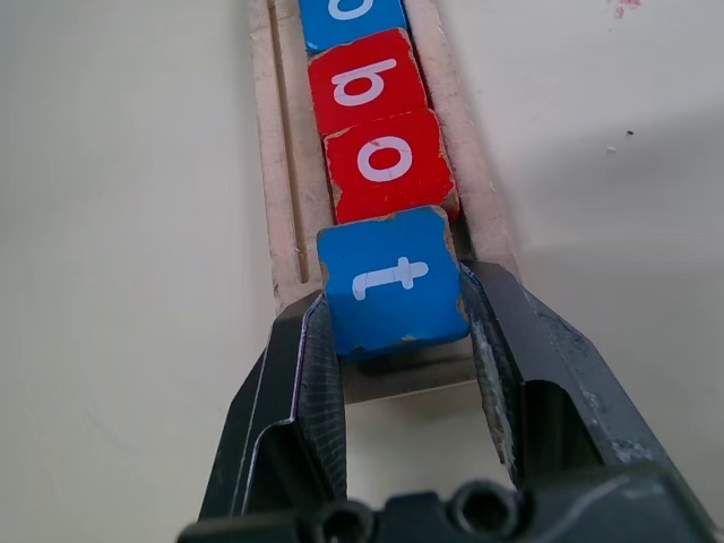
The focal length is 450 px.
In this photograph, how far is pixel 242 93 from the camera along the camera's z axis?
146mm

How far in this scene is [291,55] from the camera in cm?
14.0

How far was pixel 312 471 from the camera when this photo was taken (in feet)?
0.217

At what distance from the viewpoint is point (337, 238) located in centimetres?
9.9

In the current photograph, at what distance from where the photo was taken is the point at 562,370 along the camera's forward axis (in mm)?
61

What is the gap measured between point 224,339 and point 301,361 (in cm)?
5.4

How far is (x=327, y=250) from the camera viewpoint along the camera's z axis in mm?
99

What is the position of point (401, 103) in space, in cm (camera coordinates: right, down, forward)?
(1.1, -4.1, 11.0)

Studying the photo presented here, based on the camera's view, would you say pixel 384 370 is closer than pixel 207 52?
Yes

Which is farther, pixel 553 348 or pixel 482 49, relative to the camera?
pixel 482 49

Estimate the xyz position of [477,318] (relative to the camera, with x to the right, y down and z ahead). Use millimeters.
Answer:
(22, 8, 80)

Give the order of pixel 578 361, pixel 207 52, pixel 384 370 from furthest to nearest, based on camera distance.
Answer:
1. pixel 207 52
2. pixel 384 370
3. pixel 578 361

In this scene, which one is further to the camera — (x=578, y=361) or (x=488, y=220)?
(x=488, y=220)

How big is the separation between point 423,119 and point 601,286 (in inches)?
2.24

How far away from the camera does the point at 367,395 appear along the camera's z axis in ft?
0.332

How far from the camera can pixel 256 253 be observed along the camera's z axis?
0.126 metres

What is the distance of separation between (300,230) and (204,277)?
0.101 feet

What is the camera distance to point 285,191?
124mm

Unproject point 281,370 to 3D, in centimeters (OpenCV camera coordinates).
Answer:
(-1.2, 1.5, 6.9)

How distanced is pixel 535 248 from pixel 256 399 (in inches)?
3.04

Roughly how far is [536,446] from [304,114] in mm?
107

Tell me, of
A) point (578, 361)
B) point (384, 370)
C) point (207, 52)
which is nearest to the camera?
point (578, 361)

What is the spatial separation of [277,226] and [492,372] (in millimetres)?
71
